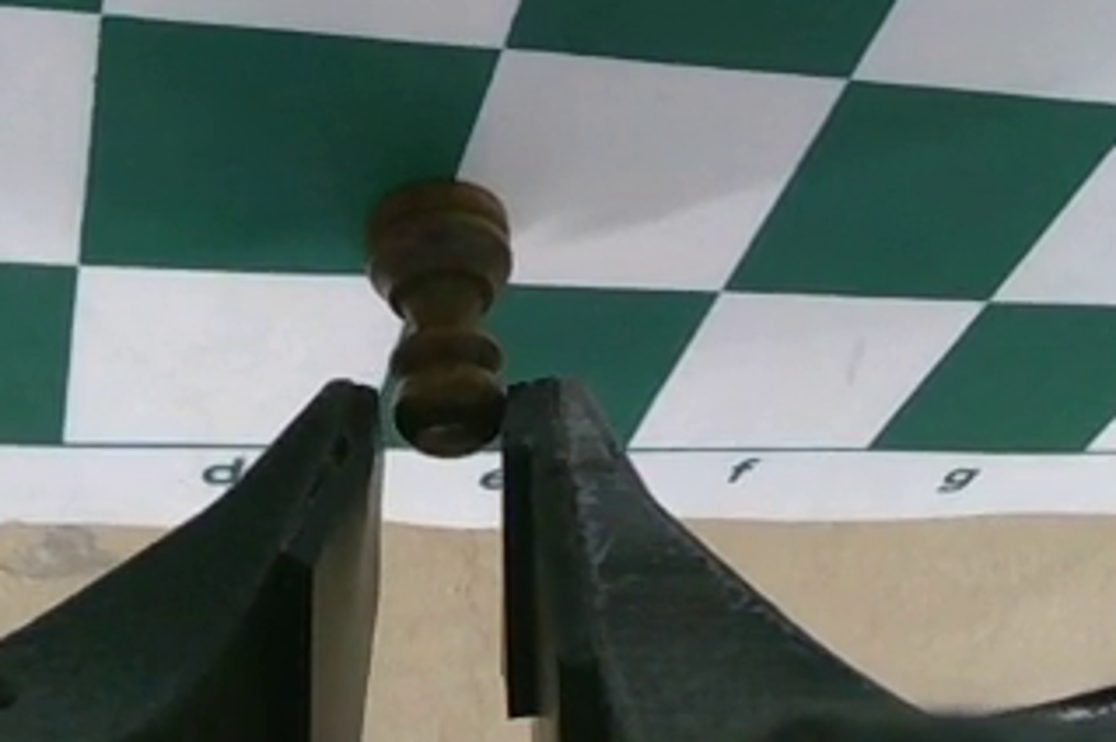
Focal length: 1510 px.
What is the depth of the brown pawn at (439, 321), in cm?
15.5
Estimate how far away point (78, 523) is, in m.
0.203
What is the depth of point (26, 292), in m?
0.161
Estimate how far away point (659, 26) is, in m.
0.144
